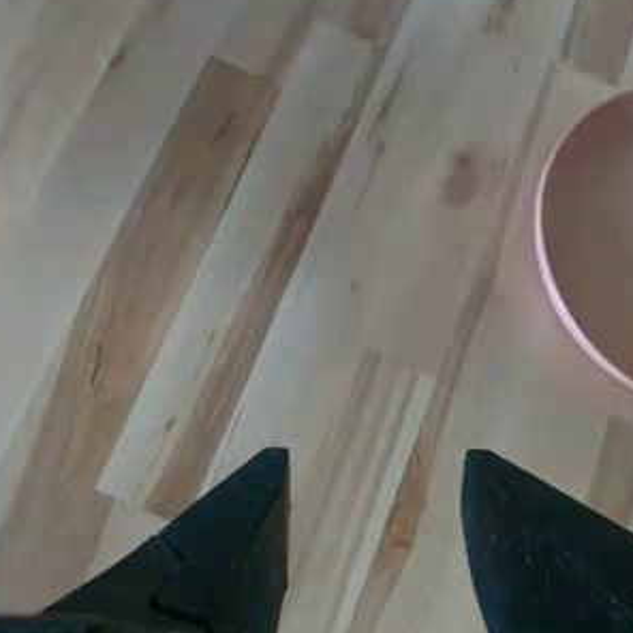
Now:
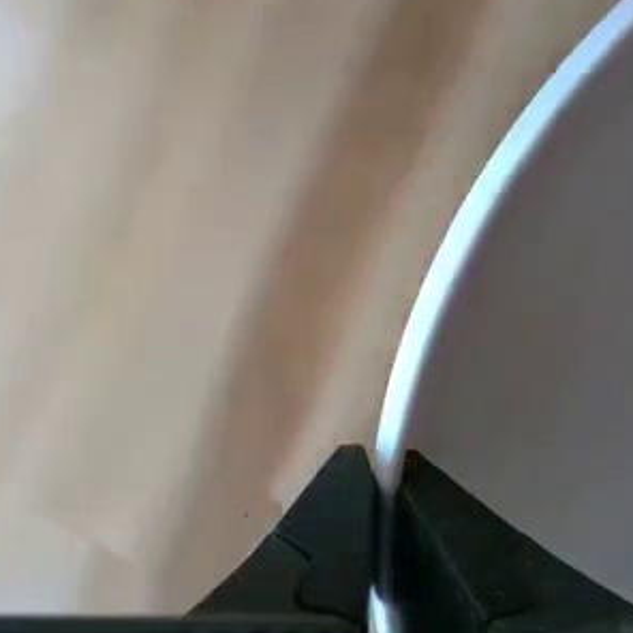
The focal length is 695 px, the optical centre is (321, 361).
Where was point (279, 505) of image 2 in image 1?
[109, 498]
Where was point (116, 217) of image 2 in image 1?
out of view
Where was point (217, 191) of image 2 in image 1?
[56, 236]
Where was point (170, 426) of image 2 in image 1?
[8, 434]
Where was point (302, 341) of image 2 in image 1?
[130, 360]
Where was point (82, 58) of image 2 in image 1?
out of view
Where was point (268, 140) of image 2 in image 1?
[102, 197]
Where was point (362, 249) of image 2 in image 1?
[181, 287]
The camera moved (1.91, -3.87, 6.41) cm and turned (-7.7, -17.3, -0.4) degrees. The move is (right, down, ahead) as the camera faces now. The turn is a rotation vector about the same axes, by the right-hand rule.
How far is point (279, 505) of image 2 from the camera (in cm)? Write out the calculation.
Same point in image 1: (109, 498)
Lens distortion: small
Without the rotation = (109, 498) rotated by (7.7, 17.3, 0.4) degrees = (326, 398)
Parallax in y = 398 - 505 = -107 px
Pixels from centre = 398 - 361 = 37 px
Depth = (focal length * move down - pixels from centre * move ahead) / parallax = (695 * (-3.87) - 37 * 6.41) / (-107) = (-2689.65 - 237.17) / (-107) = -2926.82 / (-107) = 27.4 cm
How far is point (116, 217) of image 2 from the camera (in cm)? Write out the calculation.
Same point in image 1: out of view, so can't triangulate
Depth by eye ≈ 29.1 cm
